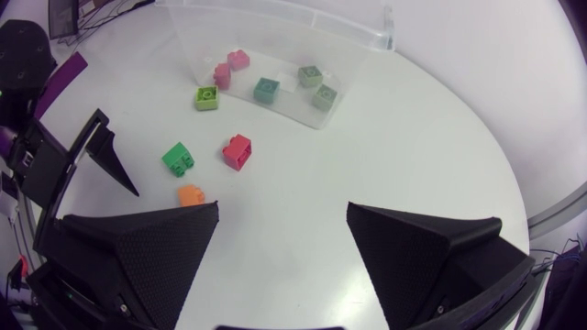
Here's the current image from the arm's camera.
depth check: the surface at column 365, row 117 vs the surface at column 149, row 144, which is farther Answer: The surface at column 365, row 117.
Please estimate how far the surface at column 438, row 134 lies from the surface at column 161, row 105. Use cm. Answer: ~51.5cm.
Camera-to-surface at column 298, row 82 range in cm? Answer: ~23.3cm.
